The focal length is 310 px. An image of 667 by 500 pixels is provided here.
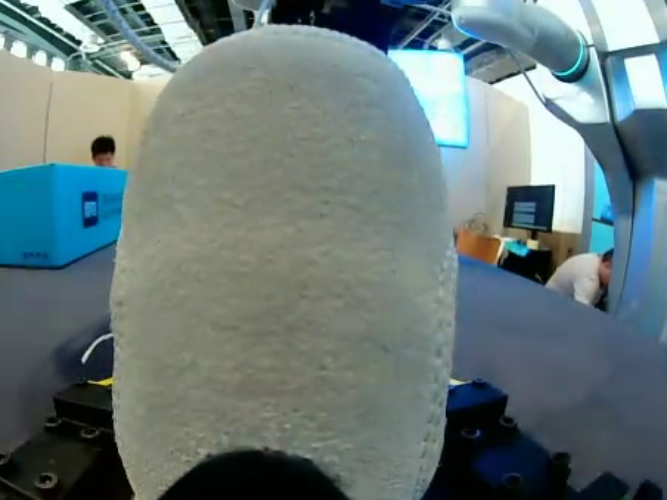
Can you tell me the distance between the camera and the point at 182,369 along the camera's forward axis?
0.122 feet

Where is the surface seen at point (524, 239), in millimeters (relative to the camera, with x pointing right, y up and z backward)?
(1628, 81, -2284)

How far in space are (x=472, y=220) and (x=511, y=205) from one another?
2.835 feet

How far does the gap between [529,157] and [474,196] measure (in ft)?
3.337

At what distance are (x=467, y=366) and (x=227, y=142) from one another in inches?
7.76

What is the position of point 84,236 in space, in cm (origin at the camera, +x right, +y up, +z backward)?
(-36.6, 2.0, -35.7)

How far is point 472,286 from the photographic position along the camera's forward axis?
353 millimetres

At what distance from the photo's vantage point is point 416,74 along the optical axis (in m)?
1.736

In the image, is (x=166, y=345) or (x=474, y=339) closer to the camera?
(x=166, y=345)

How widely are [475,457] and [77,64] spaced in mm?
6635

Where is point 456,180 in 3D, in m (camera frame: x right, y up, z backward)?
(0.952, 0.516, -2.214)

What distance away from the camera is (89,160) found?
73.32 inches

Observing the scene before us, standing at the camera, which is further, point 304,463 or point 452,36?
point 452,36

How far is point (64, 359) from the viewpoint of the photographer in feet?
0.424

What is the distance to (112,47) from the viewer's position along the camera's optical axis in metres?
3.629

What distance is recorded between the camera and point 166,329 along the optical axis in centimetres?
3.7

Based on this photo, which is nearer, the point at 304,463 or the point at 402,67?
the point at 304,463

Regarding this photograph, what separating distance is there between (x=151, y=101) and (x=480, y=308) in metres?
2.806

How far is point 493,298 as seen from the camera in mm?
313

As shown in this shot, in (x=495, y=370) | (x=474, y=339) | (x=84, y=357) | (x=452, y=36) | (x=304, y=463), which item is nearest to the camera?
(x=304, y=463)

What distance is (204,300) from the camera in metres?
0.038

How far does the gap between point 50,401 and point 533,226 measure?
2700mm

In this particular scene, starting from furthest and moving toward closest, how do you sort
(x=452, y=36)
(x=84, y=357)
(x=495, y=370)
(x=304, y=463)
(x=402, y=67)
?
(x=452, y=36), (x=402, y=67), (x=495, y=370), (x=84, y=357), (x=304, y=463)
